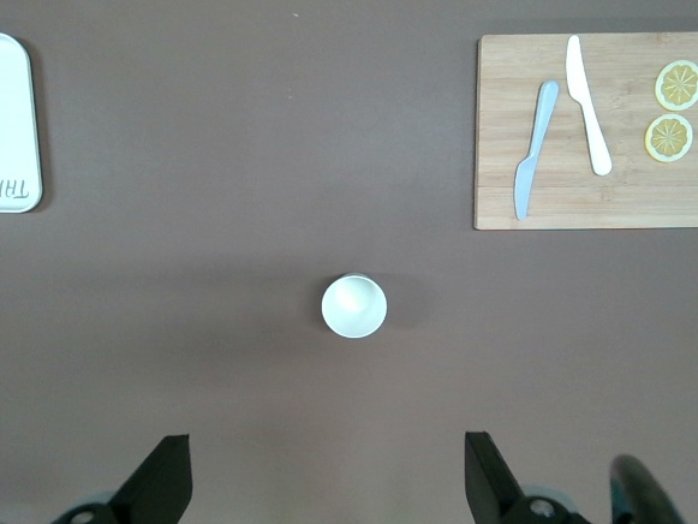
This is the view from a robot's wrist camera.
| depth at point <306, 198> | 62 cm |
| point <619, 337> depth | 63 cm |
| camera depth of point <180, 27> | 59 cm |
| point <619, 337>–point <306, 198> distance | 47 cm |
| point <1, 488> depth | 69 cm |
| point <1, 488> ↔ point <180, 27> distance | 71 cm |
